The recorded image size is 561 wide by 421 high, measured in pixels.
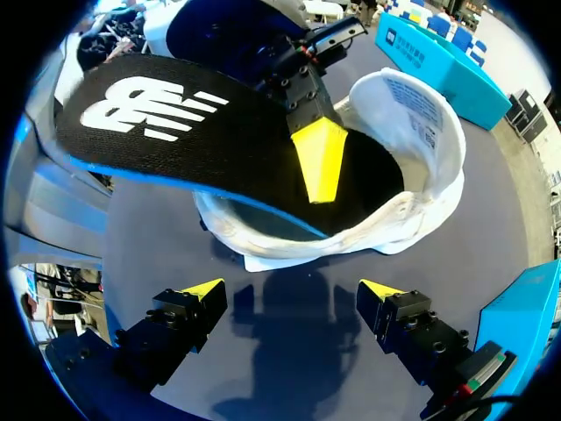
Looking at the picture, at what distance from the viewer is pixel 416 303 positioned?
0.06 meters

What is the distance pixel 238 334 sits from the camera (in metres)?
0.17

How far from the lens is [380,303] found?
0.08 m

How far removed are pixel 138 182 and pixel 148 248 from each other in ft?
0.40

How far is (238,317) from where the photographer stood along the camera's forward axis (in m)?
0.17

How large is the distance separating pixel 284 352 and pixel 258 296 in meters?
0.07

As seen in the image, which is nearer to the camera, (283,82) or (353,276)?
(283,82)

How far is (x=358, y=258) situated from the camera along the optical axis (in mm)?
186

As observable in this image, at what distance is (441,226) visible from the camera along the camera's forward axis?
0.19 meters

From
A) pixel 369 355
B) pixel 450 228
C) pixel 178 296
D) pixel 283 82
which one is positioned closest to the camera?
pixel 178 296

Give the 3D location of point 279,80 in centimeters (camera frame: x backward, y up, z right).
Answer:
(-9.5, 8.7, -0.9)

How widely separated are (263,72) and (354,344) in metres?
0.26

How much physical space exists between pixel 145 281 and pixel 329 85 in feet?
1.42

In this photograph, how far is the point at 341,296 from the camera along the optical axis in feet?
0.57

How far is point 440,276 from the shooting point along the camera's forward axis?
0.564 feet

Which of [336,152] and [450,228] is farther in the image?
[450,228]

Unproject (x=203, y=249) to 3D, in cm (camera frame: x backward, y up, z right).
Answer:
(-19.3, -3.9, -10.3)
